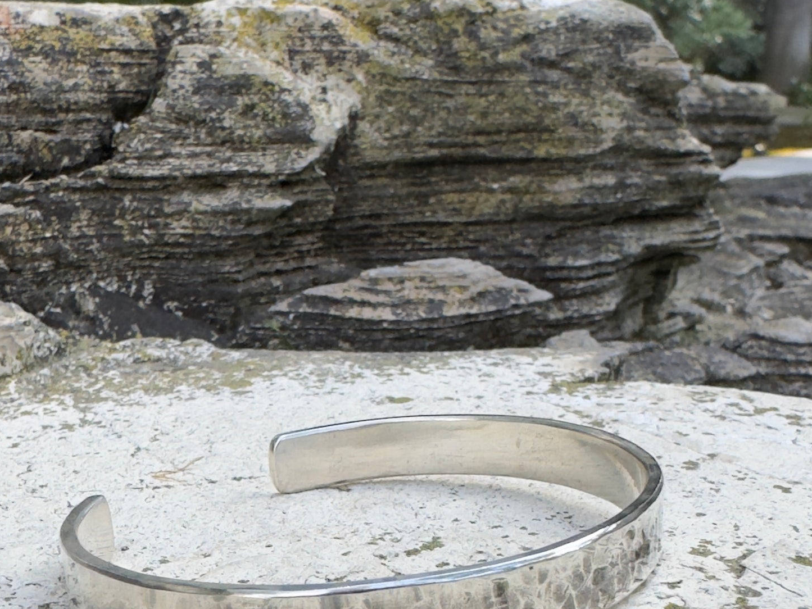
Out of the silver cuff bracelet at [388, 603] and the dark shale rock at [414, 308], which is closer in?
The silver cuff bracelet, by the look of it.

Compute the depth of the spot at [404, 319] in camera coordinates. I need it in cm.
The depth is 31.0 cm.

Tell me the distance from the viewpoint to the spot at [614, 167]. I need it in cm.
Maybe 33.1 cm.

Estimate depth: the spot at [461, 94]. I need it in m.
About 0.305 m.

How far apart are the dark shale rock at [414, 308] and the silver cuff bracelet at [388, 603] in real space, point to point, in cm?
Around 15.9 cm, point to point.

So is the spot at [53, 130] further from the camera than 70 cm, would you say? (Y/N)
N.

